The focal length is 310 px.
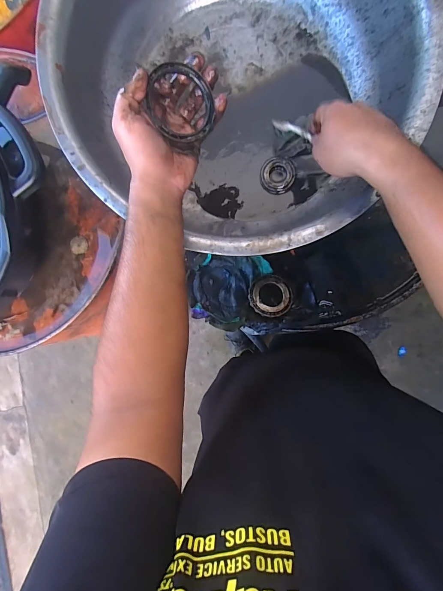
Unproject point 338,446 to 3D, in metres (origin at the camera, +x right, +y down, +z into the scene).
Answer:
(0.093, 0.120, 0.244)

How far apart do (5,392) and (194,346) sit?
1.01 meters

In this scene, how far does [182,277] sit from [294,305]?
0.24m

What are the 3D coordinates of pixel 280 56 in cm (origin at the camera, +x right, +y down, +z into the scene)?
(10.2, -41.2, 52.9)

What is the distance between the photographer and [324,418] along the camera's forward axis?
0.29 metres

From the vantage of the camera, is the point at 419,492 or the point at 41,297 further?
the point at 41,297

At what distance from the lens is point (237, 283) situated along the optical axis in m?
0.52

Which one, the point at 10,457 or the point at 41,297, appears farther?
the point at 10,457

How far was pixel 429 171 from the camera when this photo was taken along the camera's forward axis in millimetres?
281

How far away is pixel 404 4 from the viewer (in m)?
0.41

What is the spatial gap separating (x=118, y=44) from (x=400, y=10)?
0.42m

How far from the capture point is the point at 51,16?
405 mm

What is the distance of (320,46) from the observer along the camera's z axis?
0.52 meters

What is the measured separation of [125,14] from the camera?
49.9cm

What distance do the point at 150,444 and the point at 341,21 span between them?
26.08 inches

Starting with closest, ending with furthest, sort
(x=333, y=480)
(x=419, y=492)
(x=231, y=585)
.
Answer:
(x=231, y=585), (x=419, y=492), (x=333, y=480)

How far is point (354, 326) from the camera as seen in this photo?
1.35 meters

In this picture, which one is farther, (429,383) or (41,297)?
(429,383)

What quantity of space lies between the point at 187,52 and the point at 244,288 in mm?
427

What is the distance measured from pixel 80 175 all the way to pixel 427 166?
0.40m

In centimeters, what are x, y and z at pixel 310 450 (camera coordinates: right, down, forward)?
(7.1, 12.4, 24.5)

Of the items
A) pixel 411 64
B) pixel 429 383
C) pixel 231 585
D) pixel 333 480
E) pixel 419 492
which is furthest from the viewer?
pixel 429 383

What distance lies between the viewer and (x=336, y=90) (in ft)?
1.67
